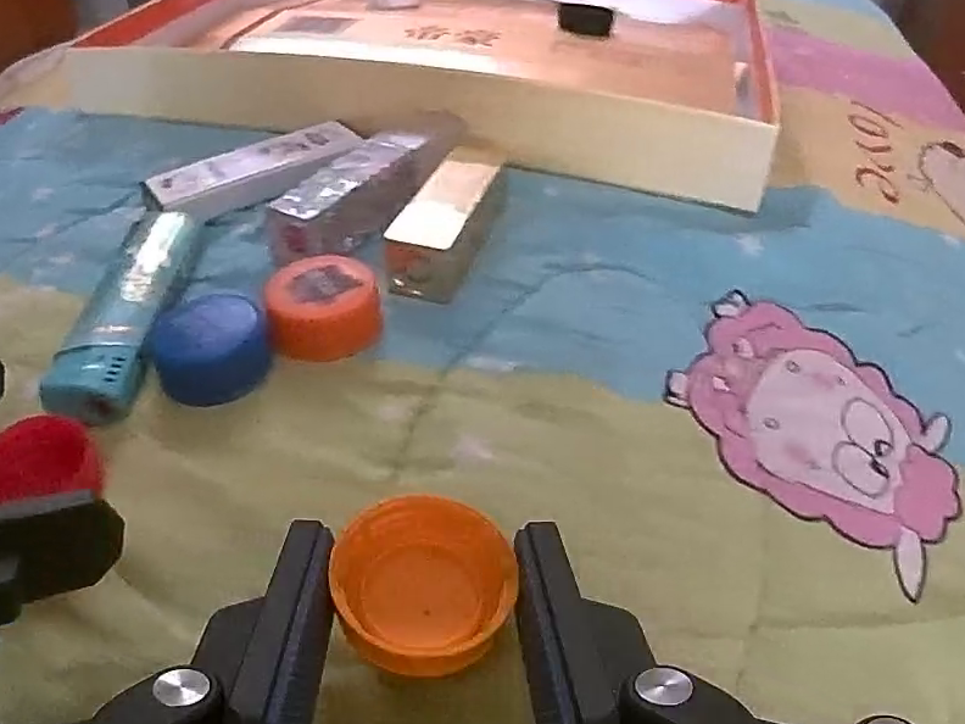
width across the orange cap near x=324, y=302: 0.029 m.
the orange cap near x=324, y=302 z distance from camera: 0.183 m.
